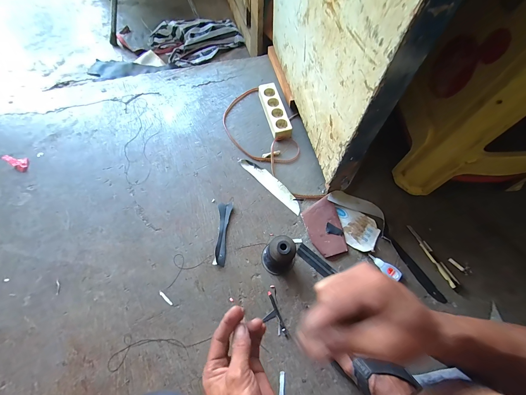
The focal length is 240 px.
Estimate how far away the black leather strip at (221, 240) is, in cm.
61.7
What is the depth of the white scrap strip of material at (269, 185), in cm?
67.8
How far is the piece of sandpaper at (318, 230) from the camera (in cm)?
62.4
